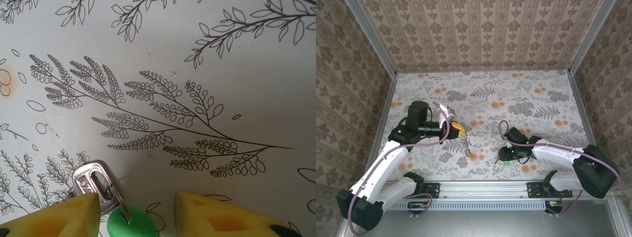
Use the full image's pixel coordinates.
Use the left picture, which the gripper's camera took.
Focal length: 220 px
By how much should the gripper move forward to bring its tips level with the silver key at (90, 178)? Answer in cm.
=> 1.3
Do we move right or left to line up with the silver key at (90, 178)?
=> left
